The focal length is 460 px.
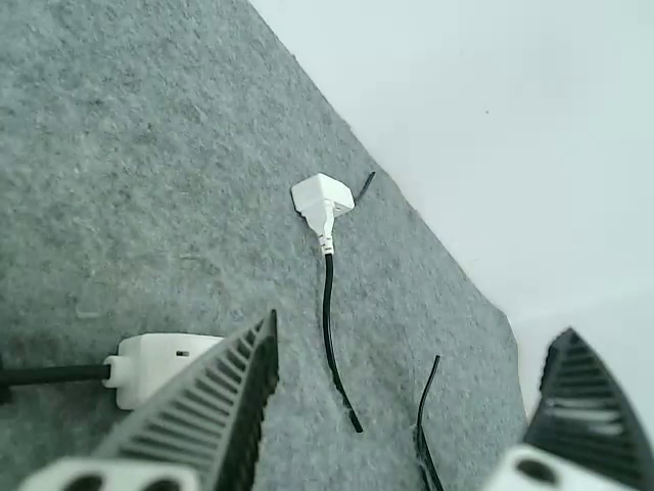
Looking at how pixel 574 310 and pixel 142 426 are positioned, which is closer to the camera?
pixel 142 426

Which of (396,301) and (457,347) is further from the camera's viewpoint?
(457,347)

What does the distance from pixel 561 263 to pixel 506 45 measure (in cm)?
34.7

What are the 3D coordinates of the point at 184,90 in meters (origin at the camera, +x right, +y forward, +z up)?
(-0.086, 0.283, 0.095)

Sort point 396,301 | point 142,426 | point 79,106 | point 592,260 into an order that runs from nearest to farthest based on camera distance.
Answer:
point 142,426 → point 79,106 → point 396,301 → point 592,260

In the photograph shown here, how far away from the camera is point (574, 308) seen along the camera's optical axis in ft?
2.319

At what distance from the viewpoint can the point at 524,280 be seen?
678 mm

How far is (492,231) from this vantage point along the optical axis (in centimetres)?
60.2

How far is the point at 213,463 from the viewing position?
0.249ft

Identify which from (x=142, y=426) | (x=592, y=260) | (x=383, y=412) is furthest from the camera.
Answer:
(x=592, y=260)

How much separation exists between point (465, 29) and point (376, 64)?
0.083 meters

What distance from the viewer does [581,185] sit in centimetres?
53.0

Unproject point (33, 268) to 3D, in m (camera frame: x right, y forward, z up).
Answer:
(-0.108, 0.172, -0.008)

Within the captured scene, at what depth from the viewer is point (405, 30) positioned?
40.9 centimetres

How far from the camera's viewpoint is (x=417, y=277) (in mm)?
510

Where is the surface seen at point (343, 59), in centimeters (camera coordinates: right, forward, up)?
(1.8, 43.5, 17.6)

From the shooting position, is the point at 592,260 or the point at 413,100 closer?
the point at 413,100

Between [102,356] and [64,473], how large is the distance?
0.409 ft

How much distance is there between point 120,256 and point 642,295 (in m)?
0.703

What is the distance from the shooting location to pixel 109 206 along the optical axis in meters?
0.208

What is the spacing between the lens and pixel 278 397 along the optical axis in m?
0.258

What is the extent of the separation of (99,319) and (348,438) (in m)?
0.183

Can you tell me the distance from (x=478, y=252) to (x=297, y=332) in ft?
1.358
